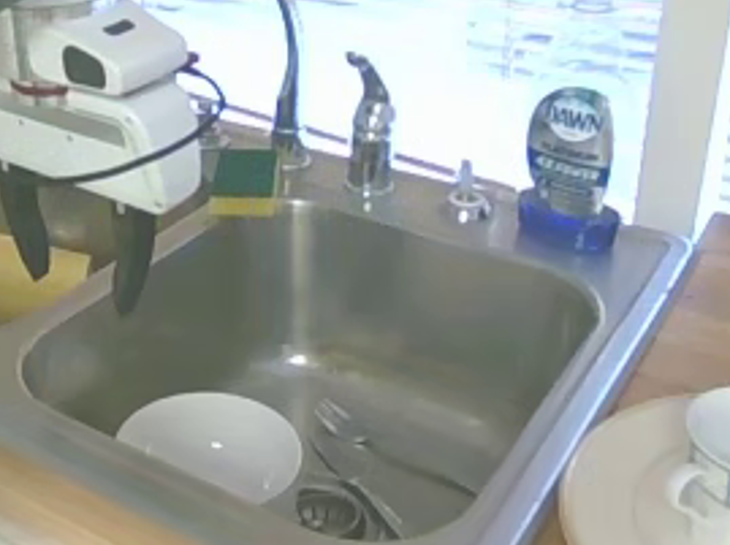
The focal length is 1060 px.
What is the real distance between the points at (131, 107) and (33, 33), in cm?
7.2
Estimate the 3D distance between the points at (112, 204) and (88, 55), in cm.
11.2
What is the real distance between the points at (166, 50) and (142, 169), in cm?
7.3
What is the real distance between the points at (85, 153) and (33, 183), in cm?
9.2
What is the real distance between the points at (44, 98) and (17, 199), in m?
0.115
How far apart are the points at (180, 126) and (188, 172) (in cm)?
3.0
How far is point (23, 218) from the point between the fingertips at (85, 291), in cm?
6.8
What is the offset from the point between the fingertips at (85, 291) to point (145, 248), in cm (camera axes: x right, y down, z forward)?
4.7, -3.4, -4.9
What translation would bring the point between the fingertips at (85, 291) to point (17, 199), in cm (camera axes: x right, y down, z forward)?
-4.6, -6.6, -1.0
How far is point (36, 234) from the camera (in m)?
0.754
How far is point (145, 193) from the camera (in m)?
0.641
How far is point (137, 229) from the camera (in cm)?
68.4
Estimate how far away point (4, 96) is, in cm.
69.7
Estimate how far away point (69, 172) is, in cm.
68.0
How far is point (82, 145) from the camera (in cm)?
66.1
